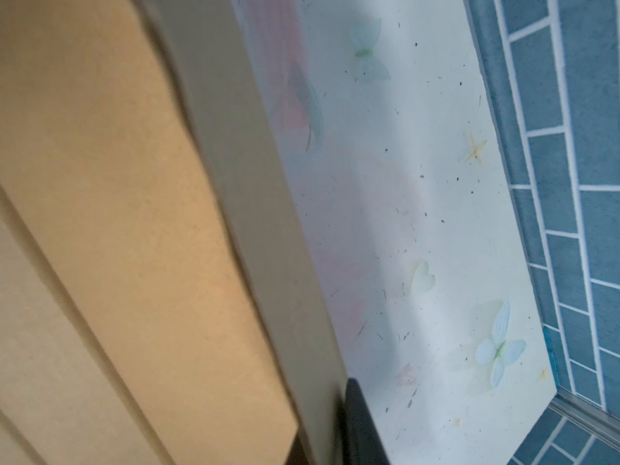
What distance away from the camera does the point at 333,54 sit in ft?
0.647

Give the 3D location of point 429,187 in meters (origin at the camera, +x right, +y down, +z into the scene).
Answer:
(0.117, -0.040, 0.247)

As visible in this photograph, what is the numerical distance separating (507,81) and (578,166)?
0.362ft

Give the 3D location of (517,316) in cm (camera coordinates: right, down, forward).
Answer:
(28.8, 10.8, 33.4)

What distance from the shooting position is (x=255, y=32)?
0.178 metres

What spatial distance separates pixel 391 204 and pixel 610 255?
0.876 feet

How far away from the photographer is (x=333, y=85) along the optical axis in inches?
7.90

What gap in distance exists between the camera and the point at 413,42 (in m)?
0.220

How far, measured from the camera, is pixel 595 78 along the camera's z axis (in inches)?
8.13

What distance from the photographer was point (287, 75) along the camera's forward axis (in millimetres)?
188

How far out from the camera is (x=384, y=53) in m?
0.212

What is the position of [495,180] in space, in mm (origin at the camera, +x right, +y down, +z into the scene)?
(210, -54, 280)

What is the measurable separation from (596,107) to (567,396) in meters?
0.499

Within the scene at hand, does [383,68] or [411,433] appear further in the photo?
[411,433]

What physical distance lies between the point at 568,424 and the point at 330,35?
69.5 centimetres

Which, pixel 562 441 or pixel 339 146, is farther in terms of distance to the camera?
pixel 562 441

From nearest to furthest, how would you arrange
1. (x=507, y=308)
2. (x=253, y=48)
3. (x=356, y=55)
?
(x=253, y=48), (x=356, y=55), (x=507, y=308)

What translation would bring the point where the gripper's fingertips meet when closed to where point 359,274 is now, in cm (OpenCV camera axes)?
(3.8, -1.8, 13.9)

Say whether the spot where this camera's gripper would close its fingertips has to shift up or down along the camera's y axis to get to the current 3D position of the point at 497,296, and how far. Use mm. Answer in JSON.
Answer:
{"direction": "down", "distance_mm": 22}

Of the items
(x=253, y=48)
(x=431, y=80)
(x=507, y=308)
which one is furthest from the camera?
(x=507, y=308)

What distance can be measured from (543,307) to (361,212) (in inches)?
15.20

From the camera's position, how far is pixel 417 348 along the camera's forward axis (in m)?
0.271

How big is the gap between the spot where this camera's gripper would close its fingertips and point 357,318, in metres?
0.151

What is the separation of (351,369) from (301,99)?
0.220 metres

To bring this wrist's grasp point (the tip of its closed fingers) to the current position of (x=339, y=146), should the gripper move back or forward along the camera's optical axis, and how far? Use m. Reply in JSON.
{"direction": "forward", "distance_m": 0.117}

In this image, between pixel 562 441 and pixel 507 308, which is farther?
pixel 562 441

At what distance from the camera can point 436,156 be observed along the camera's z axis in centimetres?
24.6
